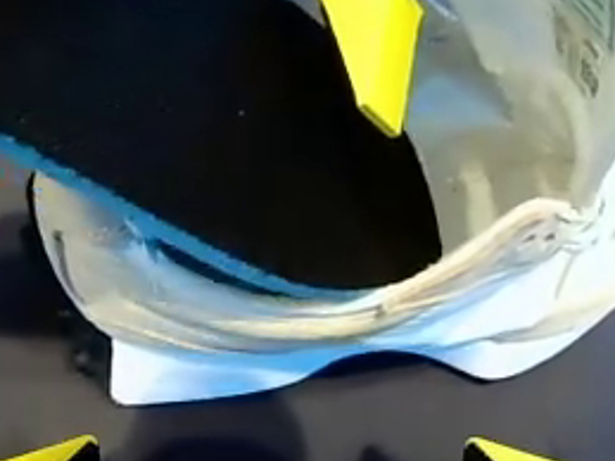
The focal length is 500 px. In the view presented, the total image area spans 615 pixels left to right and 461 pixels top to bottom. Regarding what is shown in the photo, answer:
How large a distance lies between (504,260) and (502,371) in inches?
3.81

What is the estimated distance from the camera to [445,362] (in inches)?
8.13

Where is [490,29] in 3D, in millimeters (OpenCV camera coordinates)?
(58, -64, 142)

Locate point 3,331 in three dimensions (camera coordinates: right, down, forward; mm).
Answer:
(-126, 41, 179)

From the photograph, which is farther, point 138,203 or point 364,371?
point 364,371

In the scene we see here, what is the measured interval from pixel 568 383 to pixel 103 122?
9.07 inches

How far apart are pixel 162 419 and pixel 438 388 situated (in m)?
0.113

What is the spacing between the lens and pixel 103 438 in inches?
6.58

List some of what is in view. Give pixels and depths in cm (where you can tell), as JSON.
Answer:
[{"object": "shoe", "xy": [480, 319], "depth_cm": 15.8}, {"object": "insole", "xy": [8, 10]}]

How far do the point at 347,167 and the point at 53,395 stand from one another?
14.5cm

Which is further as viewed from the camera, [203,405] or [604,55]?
[203,405]

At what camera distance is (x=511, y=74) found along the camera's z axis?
0.499 feet

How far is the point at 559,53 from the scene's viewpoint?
0.129m

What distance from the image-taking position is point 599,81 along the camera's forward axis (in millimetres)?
113

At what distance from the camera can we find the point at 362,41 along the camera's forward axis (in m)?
0.111

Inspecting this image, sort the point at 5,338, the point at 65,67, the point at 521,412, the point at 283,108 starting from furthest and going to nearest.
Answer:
the point at 521,412
the point at 5,338
the point at 283,108
the point at 65,67

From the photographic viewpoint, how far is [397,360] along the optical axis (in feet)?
0.670

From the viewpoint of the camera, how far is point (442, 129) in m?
0.175
